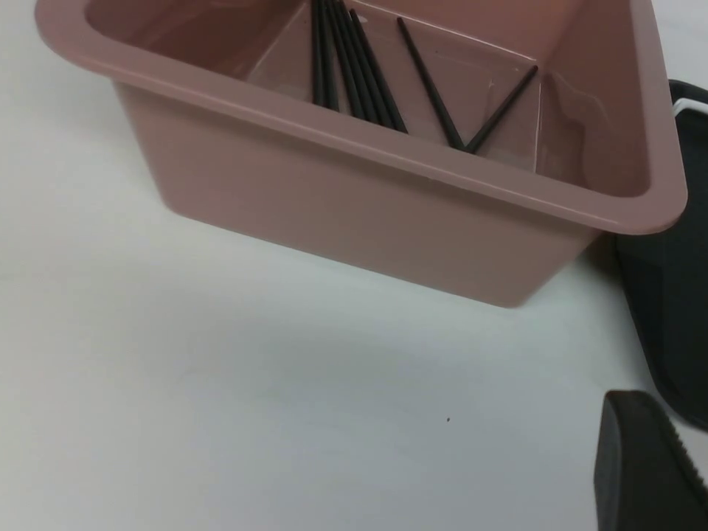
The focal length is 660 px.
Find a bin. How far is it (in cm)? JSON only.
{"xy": [355, 199], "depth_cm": 22.7}
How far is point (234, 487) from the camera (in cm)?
19.3
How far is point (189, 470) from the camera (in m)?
0.193
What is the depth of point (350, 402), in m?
0.224
